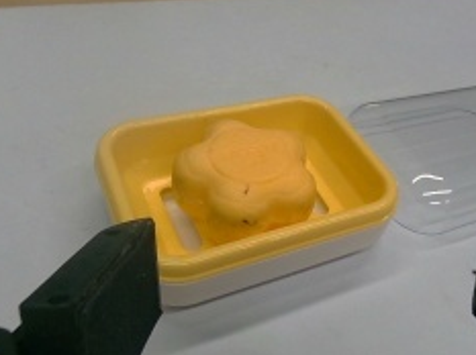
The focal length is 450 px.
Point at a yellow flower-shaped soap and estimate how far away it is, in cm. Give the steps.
Position in the image: (242, 178)
Opposite edges: (177, 195), (304, 158)
Apparent size = sqrt((304 - 177)**2 + (195 - 158)**2) = 132 px
True size ~ 6.0 cm
Distance from the camera = focal length * true size / apparent size = 450 * 6.0 / 132 = 20.5 cm
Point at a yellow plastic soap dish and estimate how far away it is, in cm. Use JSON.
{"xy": [205, 270], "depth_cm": 17.2}
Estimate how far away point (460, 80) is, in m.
0.362
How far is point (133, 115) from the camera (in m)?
0.274
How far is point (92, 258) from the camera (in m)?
0.078
